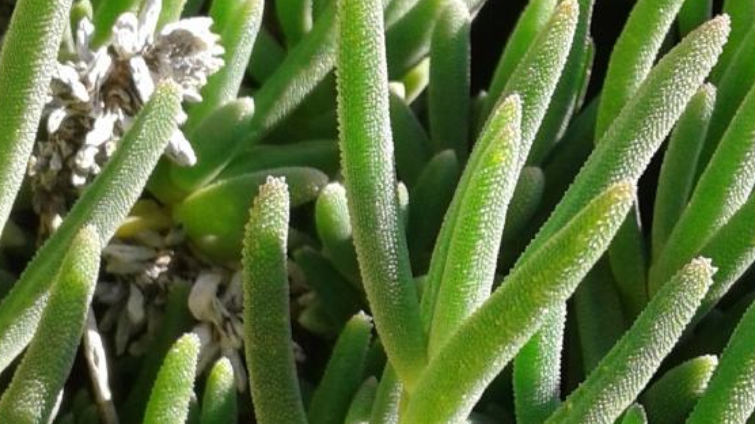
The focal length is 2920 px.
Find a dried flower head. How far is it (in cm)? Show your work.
Location: (114, 94)
Endpoints: (33, 196), (188, 16)
Apparent size = sqrt((188 - 33)^2 + (196 - 16)^2) = 238 px
True size ≈ 2.3 cm
Distance from the camera = focal length * true size / apparent size = 2920 * 2.3 / 238 = 28.2 cm
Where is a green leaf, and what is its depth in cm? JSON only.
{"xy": [375, 166], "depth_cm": 24.2}
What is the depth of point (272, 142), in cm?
30.3
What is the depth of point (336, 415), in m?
0.27
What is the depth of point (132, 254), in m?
0.29
